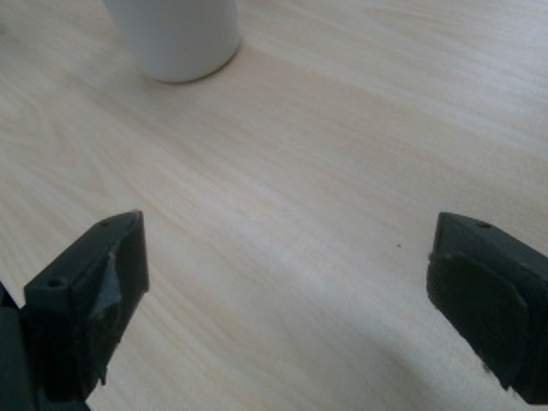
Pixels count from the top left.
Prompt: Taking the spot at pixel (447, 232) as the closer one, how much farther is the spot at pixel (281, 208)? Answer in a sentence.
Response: From the camera, the spot at pixel (281, 208) is more distant than the spot at pixel (447, 232) by 7.9 cm.

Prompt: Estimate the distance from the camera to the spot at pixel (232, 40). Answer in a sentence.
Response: The z-distance from the camera to the spot at pixel (232, 40) is 22.2 cm.

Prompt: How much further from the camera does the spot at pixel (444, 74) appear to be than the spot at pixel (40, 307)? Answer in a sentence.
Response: In this image, the spot at pixel (444, 74) is behind the spot at pixel (40, 307) by roughly 13.8 cm.

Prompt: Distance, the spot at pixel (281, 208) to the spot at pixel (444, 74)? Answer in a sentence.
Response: A string stretched from the spot at pixel (281, 208) to the spot at pixel (444, 74) would measure 11.5 cm.

